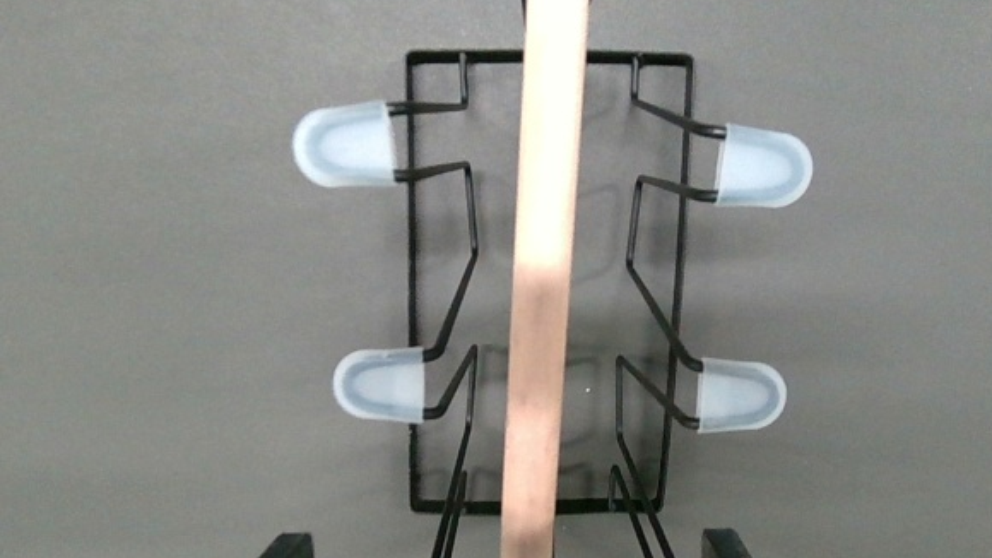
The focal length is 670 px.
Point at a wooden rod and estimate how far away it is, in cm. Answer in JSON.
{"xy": [556, 0], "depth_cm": 13.5}
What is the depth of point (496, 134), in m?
0.310
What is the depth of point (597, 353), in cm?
33.2
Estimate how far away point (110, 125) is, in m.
0.305
